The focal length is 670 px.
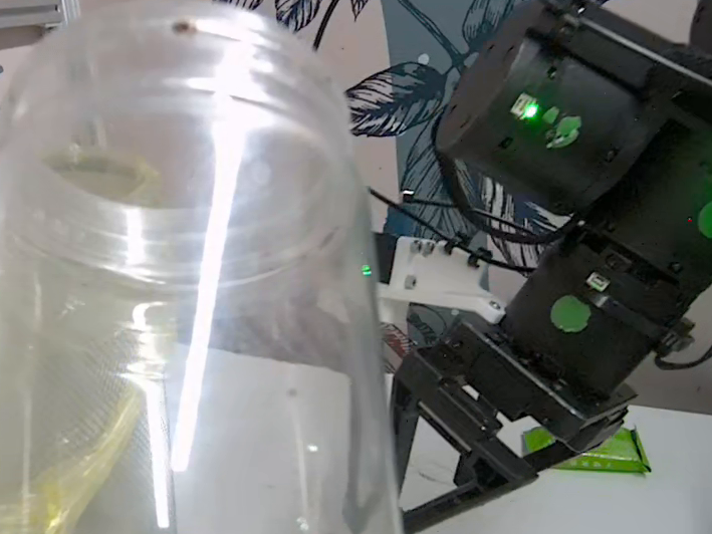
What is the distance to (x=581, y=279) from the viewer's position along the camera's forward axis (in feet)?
1.066

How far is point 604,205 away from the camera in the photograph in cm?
31.6

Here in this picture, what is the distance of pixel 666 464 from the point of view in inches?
24.32

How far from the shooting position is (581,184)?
0.979 feet

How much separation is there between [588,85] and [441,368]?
119 millimetres

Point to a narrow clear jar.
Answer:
[168,336]

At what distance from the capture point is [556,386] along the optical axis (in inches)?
12.66

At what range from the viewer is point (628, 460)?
0.606 m

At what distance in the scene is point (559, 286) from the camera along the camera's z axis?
331 millimetres

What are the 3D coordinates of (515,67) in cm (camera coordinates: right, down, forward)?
(5.4, -6.9, 28.6)

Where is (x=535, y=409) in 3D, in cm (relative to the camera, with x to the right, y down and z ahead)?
(6.9, 5.6, 31.5)

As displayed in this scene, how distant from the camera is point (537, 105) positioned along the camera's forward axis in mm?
286

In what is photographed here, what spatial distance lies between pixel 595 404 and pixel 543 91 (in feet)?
0.420
